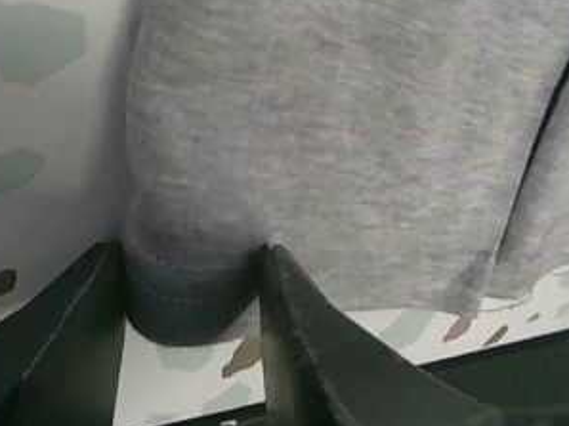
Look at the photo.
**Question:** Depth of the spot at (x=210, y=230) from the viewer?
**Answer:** about 14.5 cm

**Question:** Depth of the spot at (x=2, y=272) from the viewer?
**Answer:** about 13.9 cm

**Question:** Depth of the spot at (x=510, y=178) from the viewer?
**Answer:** about 18.3 cm

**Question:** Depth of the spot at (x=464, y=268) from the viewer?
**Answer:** about 19.1 cm

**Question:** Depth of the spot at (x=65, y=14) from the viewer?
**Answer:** about 11.6 cm

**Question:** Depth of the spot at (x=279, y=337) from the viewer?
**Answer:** about 10.4 cm

